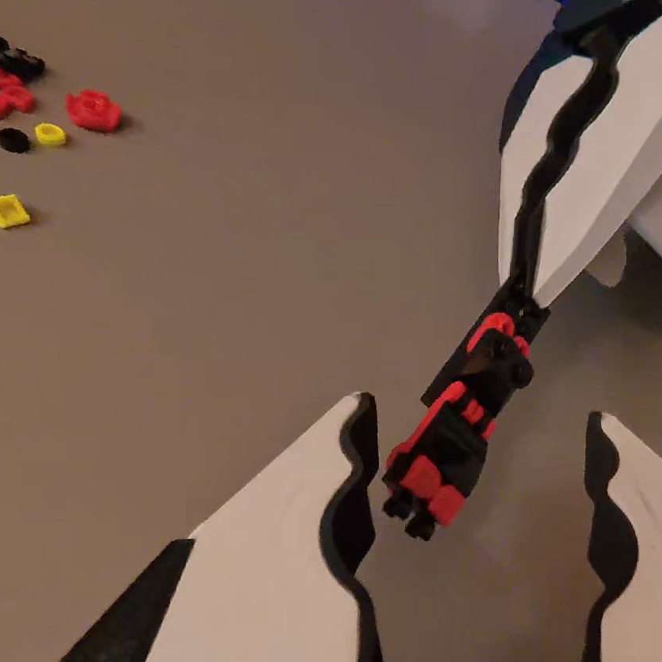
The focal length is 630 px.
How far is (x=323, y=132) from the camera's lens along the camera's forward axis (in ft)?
0.970

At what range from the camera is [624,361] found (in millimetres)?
241

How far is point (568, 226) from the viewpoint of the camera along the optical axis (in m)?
0.166

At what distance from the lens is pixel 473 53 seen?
375mm

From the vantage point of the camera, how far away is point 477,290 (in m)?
0.251

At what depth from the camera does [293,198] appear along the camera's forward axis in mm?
263
